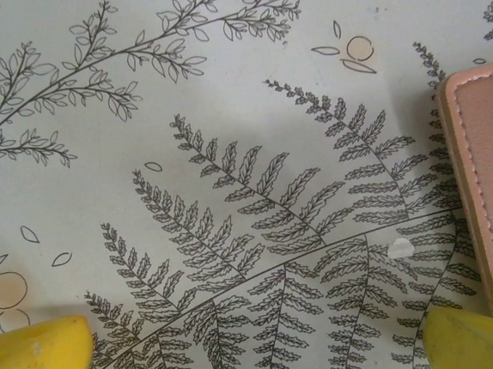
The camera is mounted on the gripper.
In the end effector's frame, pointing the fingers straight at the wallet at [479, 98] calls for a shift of 56 millimetres right and 60 millimetres up.
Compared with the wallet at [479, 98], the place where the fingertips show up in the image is lower.
